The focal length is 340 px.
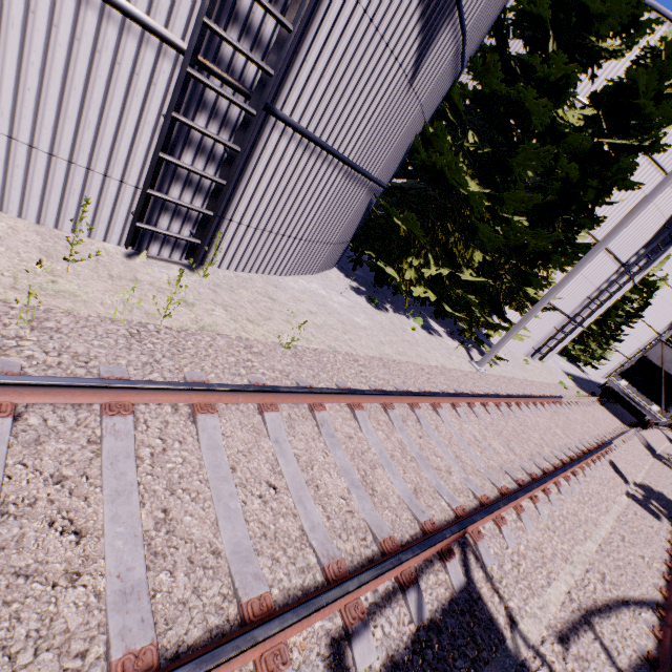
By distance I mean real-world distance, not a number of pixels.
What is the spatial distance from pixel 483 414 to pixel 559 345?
1454 cm

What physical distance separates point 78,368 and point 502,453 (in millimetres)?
7094

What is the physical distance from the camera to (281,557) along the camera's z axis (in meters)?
2.80

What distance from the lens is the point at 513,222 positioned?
9.14 meters

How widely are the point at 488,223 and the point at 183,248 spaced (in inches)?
349

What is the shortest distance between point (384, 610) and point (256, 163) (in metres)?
5.99

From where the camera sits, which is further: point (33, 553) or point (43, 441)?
point (43, 441)

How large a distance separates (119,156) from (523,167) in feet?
30.7

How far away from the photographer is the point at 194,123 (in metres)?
4.27

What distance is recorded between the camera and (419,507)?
4137 millimetres

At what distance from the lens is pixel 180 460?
2.96 meters

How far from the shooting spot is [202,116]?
14.9 ft

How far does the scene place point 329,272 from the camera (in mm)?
10055

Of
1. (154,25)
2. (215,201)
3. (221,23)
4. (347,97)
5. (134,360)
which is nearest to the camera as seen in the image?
(134,360)

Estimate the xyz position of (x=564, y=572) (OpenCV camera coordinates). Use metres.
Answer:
(3.47, 3.60, 5.11)

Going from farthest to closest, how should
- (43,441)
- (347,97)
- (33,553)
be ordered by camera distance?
(347,97) > (43,441) > (33,553)

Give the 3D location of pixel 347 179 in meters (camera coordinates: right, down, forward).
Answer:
(0.23, -3.30, 7.07)

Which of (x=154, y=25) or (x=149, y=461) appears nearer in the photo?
(x=149, y=461)

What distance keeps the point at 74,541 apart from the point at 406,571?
2790 millimetres

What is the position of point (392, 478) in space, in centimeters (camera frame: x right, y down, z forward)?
(72, 183, 432)

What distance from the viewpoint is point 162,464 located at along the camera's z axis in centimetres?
286

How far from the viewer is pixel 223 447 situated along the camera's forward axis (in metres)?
3.29

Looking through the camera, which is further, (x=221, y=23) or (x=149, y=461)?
(x=221, y=23)
